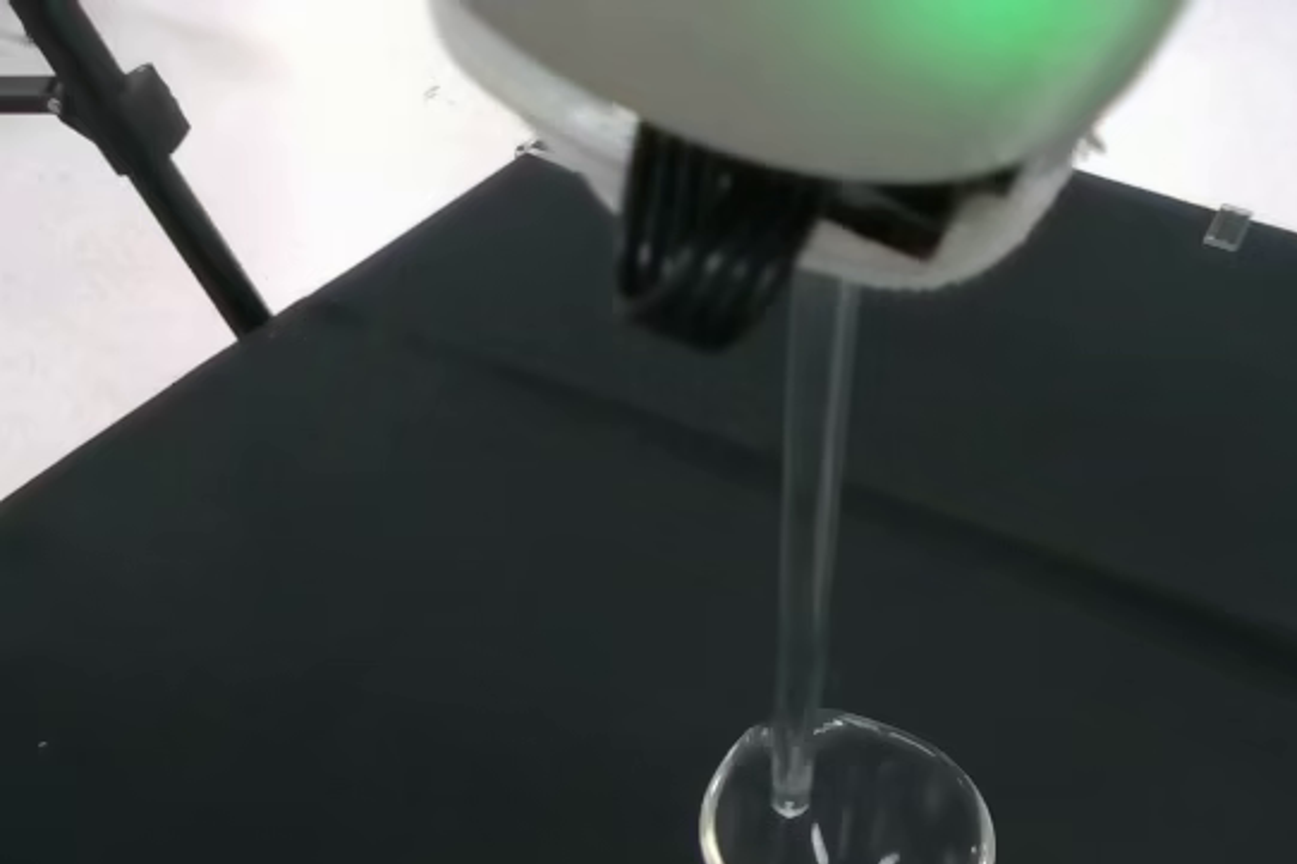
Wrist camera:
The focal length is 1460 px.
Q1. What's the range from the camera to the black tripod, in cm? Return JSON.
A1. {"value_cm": 59.9}

